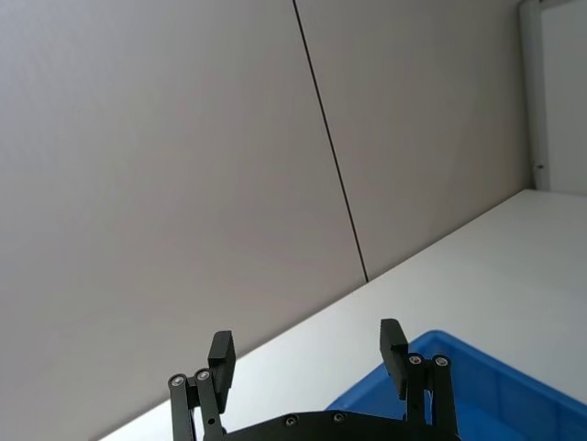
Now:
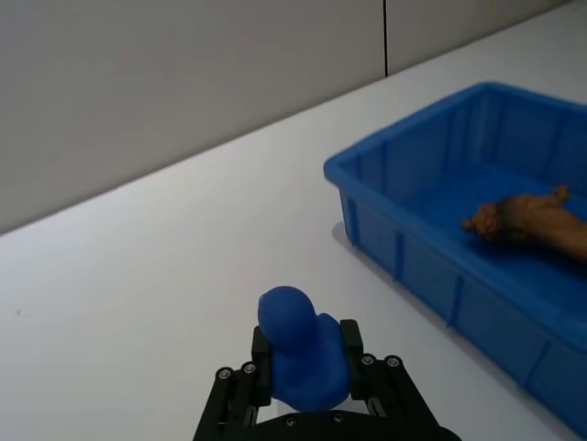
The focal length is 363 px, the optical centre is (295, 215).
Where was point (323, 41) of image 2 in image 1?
[307, 267]
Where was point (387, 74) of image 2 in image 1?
[368, 280]
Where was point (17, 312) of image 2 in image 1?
out of view
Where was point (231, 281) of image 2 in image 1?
out of view
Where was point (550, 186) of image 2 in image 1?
[511, 429]
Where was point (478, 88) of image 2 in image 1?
[427, 339]
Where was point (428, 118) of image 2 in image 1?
[385, 378]
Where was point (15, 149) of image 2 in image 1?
[42, 405]
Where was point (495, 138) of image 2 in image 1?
[454, 376]
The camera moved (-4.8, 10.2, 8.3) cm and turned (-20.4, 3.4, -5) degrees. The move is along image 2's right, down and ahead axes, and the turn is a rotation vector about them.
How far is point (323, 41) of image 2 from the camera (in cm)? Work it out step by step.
In image 1: (307, 267)
Lens distortion: small
Corrected for the turn = (307, 267) rotated by (20.4, -3.4, 5) degrees = (286, 136)
Parallax in y = 136 - 41 = 95 px
Pixels from centre = 136 - 215 = -79 px
Depth = (focal length * move down - pixels from centre * move ahead) / parallax = (363 * 10.2 - (-79) * 8.3) / 95 = (3702.6 - (-655.7)) / 95 = 4358.3 / 95 = 45.9 cm
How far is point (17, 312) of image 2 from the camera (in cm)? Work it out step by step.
In image 1: out of view, so can't triangulate
Depth by eye: about 28.1 cm
